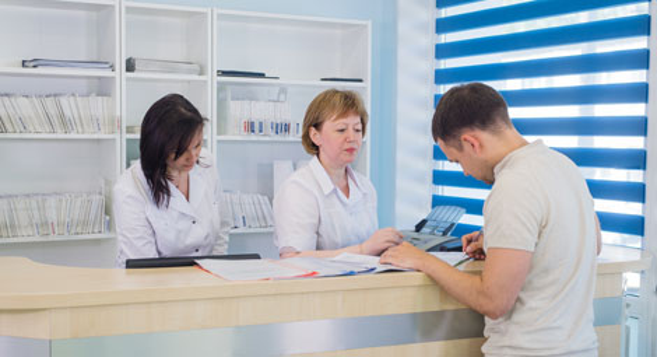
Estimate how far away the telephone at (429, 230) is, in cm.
253.3
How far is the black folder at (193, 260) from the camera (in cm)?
207.6
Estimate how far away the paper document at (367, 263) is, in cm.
215.2
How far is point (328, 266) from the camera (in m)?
2.059
